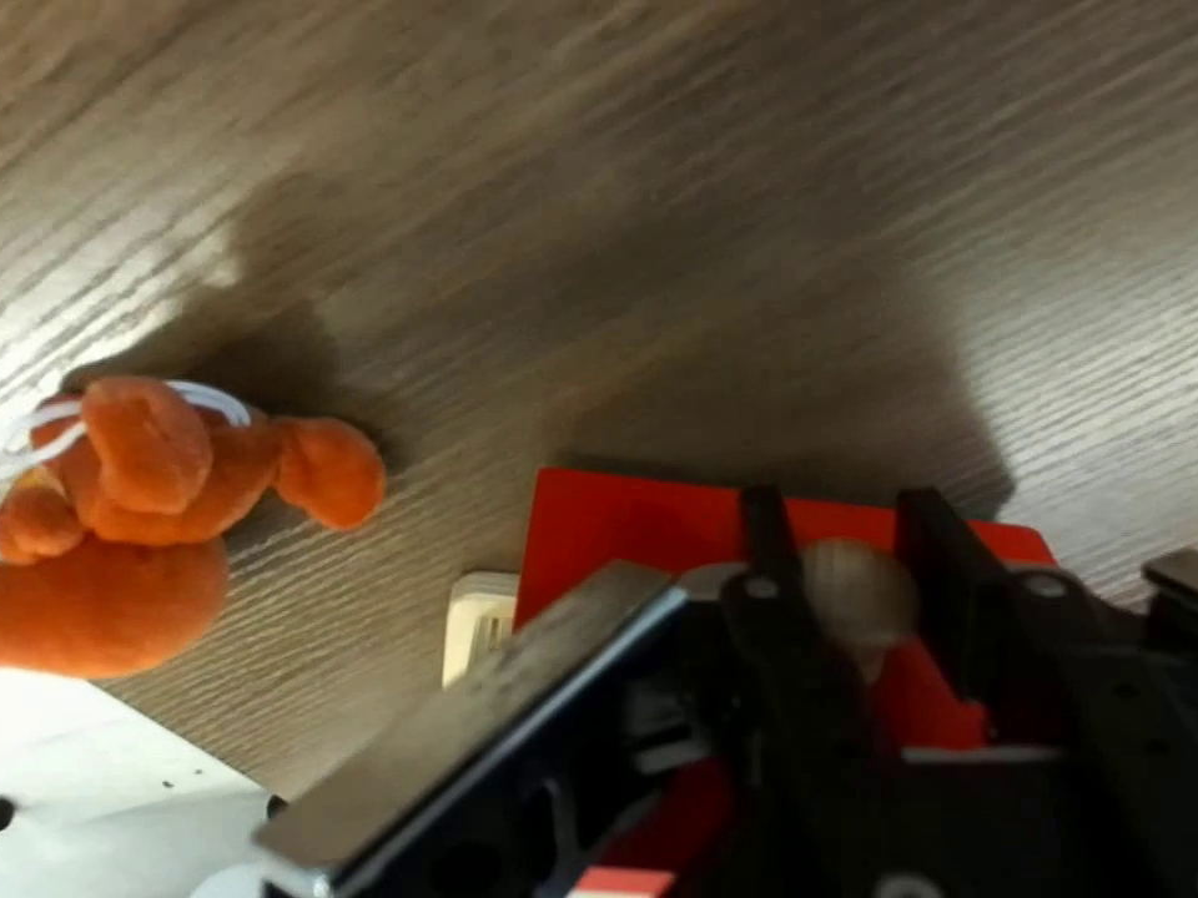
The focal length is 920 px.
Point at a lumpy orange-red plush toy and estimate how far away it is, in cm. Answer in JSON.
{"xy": [99, 596], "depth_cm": 17.3}
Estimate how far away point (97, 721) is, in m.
1.428
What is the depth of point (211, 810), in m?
1.568
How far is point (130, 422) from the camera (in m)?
0.149
